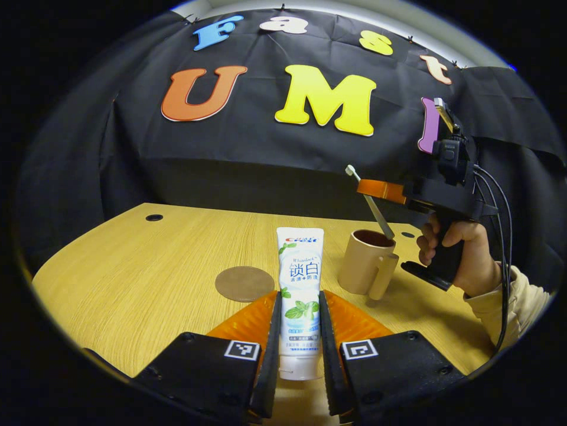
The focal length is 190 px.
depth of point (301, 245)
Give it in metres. 0.144 metres or so.
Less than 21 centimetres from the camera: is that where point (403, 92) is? No
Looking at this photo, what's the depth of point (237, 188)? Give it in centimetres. 56.8 centimetres from the camera.
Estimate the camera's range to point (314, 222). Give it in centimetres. Depth: 58.4 centimetres.
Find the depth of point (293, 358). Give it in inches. 3.5 inches from the camera.
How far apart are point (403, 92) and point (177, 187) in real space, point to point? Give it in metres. It's about 0.953 metres.
